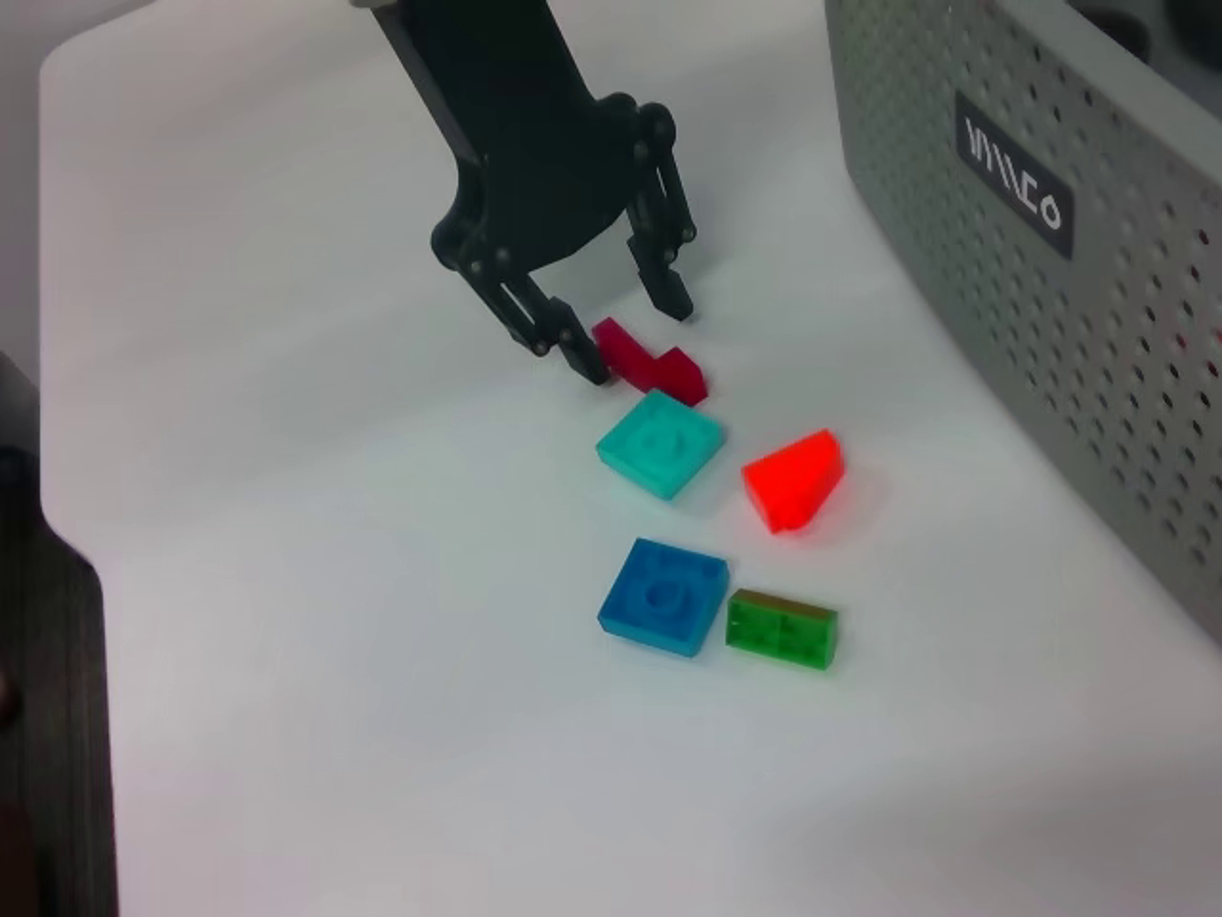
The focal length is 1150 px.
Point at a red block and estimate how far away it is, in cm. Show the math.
Pixel: (791, 482)
Edges: (756, 505), (842, 464)
Apparent span = sqrt((842 - 756)**2 + (505 - 464)**2) = 95 px
Real span ~ 3.2 cm
Depth = focal length * real span / apparent span = 1150 * 3.2 / 95 = 38.7 cm
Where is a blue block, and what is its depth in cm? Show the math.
Pixel: (663, 600)
Edges: (615, 581), (717, 612)
Apparent span = sqrt((717 - 615)**2 + (612 - 581)**2) = 107 px
Real span ~ 3.4 cm
Depth = focal length * real span / apparent span = 1150 * 3.4 / 107 = 36.5 cm
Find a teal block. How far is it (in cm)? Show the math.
Pixel: (659, 447)
Edges: (628, 477), (695, 411)
Apparent span = sqrt((695 - 628)**2 + (477 - 411)**2) = 94 px
Real span ~ 3.3 cm
Depth = focal length * real span / apparent span = 1150 * 3.3 / 94 = 40.4 cm
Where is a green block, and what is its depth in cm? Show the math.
Pixel: (770, 625)
Edges: (728, 614), (835, 642)
Apparent span = sqrt((835 - 728)**2 + (642 - 614)**2) = 111 px
Real span ~ 3.3 cm
Depth = focal length * real span / apparent span = 1150 * 3.3 / 111 = 34.2 cm
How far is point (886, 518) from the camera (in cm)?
36.8
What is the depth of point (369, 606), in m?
0.395
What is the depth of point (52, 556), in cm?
154.9
